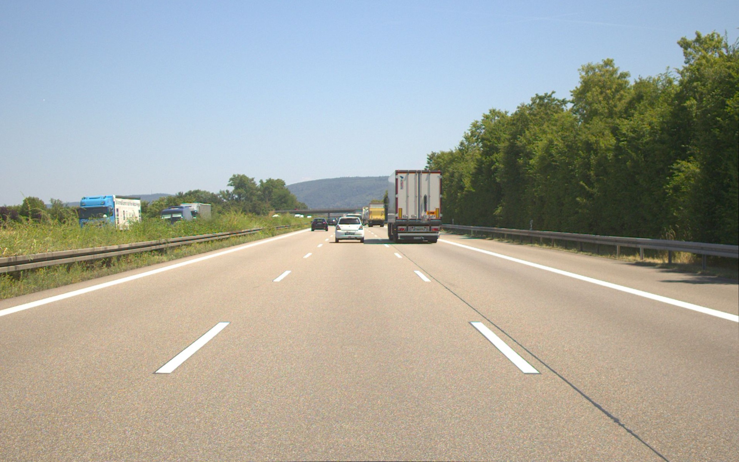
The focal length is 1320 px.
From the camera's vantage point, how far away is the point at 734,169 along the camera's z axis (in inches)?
1569

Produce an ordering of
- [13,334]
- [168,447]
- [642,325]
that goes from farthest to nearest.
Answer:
[642,325], [13,334], [168,447]

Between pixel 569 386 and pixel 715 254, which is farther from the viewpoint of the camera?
pixel 715 254

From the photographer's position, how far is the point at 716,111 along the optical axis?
41.0m

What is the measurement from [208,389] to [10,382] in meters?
1.92

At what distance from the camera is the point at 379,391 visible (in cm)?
1143

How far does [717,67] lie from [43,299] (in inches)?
987

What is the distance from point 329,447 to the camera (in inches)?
340

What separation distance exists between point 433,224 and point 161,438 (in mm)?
63150

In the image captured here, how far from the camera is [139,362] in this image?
13.6 m

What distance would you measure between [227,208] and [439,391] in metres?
61.3

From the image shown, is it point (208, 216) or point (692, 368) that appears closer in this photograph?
point (692, 368)

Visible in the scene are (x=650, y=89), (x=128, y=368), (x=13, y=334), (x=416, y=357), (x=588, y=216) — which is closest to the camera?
(x=128, y=368)

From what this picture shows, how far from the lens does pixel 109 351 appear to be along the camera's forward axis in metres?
14.8

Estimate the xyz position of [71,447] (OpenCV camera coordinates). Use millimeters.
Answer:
(-1949, 1446, 8676)

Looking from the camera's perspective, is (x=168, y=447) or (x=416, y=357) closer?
(x=168, y=447)

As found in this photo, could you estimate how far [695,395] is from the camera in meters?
11.2

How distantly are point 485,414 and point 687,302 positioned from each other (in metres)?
14.1

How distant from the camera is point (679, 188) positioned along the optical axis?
4941 centimetres

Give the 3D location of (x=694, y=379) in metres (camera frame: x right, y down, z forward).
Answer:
(3.09, 1.43, 12.44)

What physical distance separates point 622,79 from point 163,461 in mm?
64390

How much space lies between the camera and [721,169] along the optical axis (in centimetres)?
4078

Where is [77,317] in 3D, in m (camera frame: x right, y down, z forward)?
(-4.29, 1.34, 19.55)
